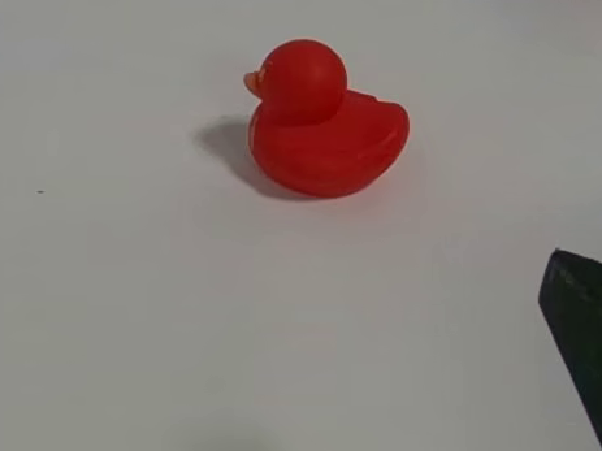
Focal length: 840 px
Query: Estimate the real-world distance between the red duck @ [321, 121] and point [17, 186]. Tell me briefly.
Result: roughly 4.7 inches
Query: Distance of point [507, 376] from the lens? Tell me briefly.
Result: Roughly 10.7 inches from the viewpoint.
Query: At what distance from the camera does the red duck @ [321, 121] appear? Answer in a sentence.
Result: I'd estimate 12.4 inches.
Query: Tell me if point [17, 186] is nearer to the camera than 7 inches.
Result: No.
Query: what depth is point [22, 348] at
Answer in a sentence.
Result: Point [22, 348] sits about 10.3 inches away.
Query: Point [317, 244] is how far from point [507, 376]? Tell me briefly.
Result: Approximately 3.1 inches.
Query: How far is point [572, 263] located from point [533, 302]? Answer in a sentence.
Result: They're about 5.9 inches apart.
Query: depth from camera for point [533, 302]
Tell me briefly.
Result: Estimated at 11.7 inches.
